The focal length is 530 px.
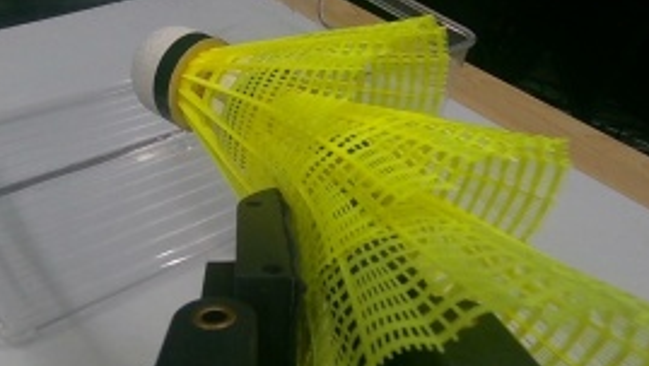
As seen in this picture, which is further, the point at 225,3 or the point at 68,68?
the point at 225,3

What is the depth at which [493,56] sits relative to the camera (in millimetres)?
1688

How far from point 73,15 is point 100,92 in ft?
0.172

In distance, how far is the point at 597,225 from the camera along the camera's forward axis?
0.307 m

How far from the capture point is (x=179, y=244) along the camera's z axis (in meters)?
0.241

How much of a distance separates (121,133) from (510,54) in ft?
5.754

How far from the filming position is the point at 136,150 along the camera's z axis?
0.560 feet

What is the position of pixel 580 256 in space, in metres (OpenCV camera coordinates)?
(0.130, 0.038, 0.285)

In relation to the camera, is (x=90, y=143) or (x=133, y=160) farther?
(x=90, y=143)

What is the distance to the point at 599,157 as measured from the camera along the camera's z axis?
0.396 m

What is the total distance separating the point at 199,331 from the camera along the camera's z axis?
0.214ft

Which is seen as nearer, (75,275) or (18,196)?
(18,196)

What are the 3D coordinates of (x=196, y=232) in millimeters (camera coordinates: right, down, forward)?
(-62, 24, 249)

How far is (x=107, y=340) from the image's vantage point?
7.78 inches

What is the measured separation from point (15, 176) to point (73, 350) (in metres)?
0.111

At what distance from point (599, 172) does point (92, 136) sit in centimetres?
33.3

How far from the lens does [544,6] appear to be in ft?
5.700

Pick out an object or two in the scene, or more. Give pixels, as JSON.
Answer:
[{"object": "shuttlecock", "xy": [377, 186]}, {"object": "clear plastic bin", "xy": [25, 261]}]
